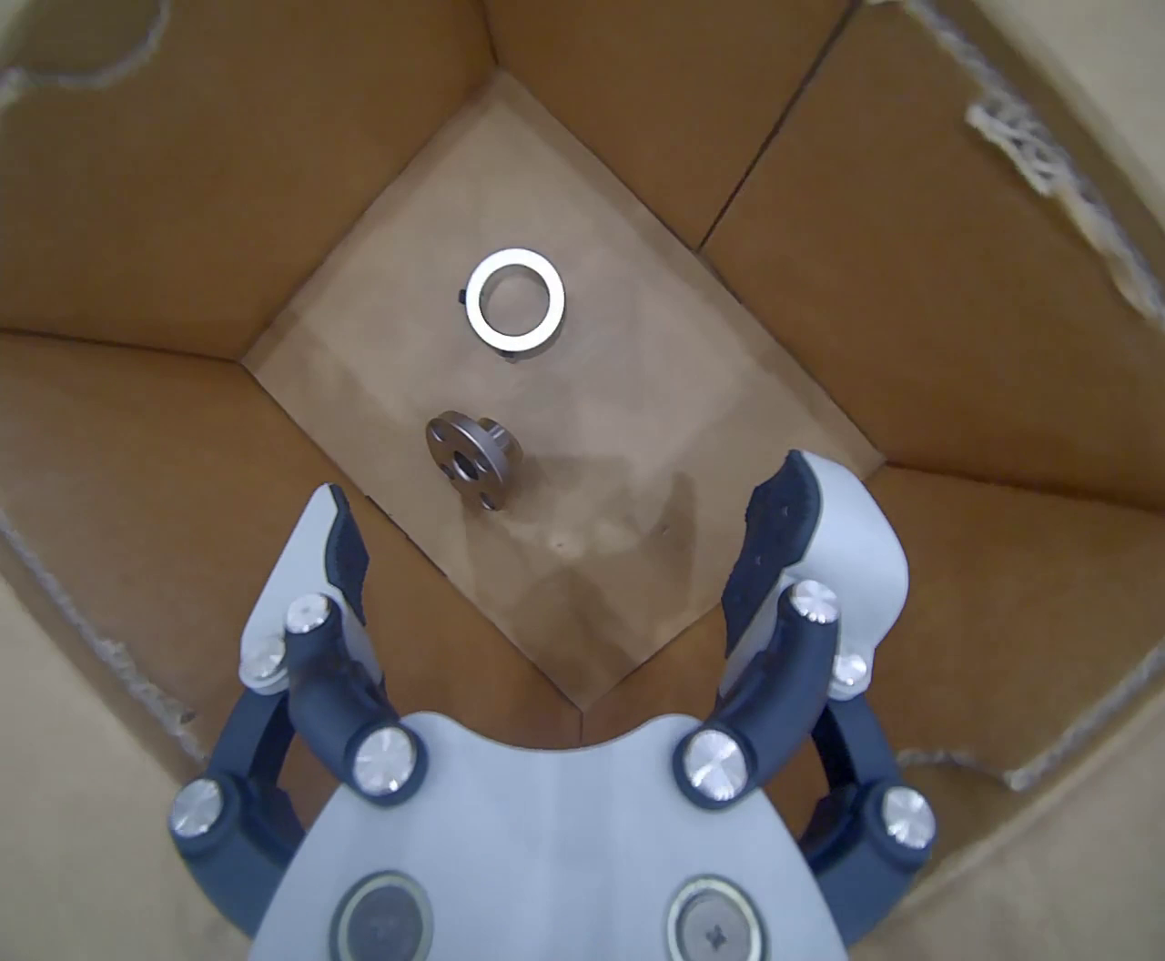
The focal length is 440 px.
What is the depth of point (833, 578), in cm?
7.2
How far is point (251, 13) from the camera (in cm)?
12.1
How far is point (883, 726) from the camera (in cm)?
11.8
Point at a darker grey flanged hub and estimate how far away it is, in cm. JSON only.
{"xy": [473, 453], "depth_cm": 20.3}
